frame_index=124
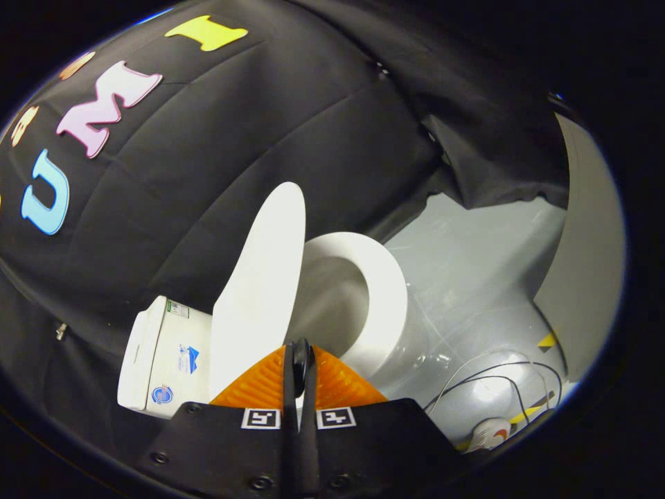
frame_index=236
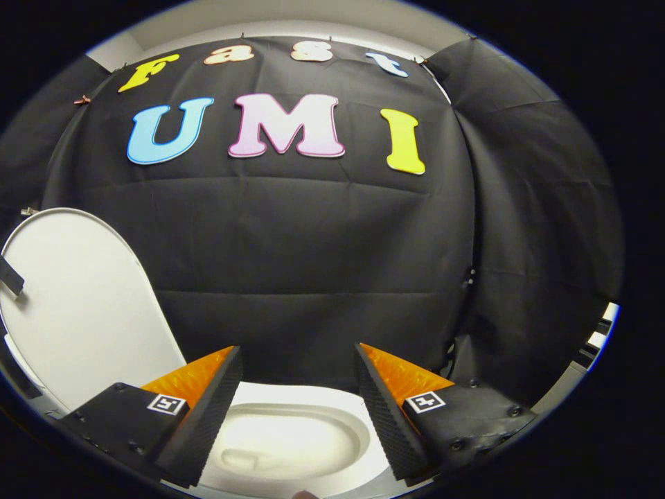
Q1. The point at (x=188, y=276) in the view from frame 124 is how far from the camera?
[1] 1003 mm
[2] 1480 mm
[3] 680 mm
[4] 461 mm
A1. [3] 680 mm

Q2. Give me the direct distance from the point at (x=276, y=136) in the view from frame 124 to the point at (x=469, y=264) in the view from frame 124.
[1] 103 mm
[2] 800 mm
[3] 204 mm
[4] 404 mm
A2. [2] 800 mm

